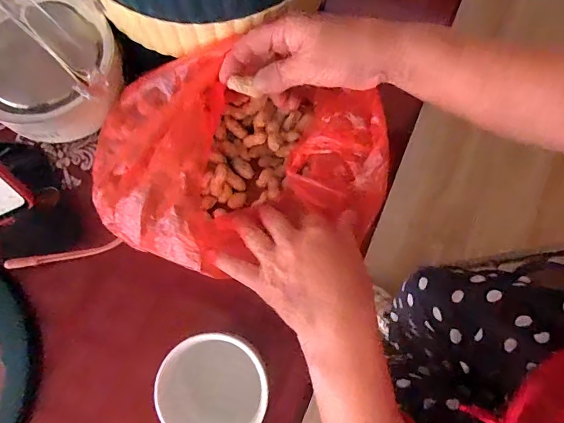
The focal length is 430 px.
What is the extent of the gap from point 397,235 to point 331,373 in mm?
1139

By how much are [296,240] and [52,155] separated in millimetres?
272

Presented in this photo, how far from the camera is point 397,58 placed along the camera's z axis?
32.3 centimetres

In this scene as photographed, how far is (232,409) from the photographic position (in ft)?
1.168

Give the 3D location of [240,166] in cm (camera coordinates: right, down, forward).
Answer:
(-4.0, -4.3, 41.3)

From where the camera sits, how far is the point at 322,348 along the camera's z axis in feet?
0.956

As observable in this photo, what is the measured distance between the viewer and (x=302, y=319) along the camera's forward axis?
0.989 ft

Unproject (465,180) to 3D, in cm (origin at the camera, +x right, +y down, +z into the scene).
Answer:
(55.4, -9.3, 128.7)

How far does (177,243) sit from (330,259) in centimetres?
12.4

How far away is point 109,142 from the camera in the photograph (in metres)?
0.400

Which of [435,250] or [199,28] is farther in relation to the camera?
[435,250]

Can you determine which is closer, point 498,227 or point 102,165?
point 102,165

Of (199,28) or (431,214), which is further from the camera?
(431,214)

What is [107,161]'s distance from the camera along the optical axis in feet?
1.286

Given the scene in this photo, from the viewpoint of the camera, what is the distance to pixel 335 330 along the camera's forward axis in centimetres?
29.0

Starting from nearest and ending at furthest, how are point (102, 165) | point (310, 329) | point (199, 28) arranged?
1. point (310, 329)
2. point (199, 28)
3. point (102, 165)

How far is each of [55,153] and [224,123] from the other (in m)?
0.174

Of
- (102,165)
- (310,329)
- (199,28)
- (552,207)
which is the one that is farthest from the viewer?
(552,207)

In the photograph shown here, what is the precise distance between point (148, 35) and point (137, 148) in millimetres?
100

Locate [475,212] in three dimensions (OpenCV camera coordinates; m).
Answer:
(0.592, 0.004, 1.306)

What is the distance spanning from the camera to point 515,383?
0.565 meters

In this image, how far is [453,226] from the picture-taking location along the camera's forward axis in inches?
52.37

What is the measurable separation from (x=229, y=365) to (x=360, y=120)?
242mm
